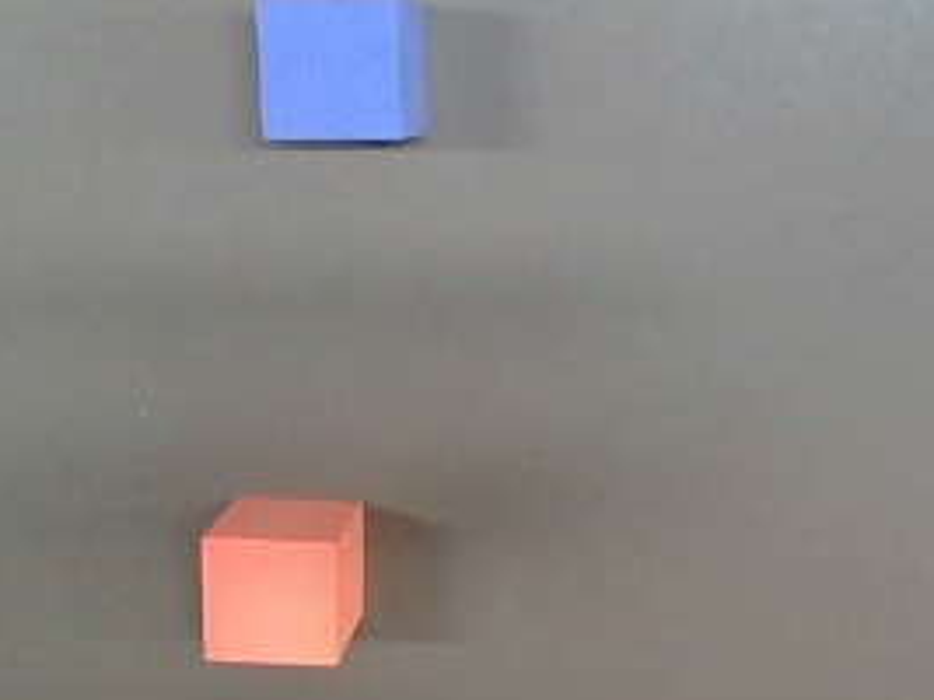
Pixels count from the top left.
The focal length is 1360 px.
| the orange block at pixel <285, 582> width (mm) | 74 |
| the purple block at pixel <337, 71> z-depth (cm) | 56.8 |
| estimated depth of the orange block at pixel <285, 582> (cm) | 61.2 |
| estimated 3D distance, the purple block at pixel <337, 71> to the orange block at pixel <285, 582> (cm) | 22.9 |
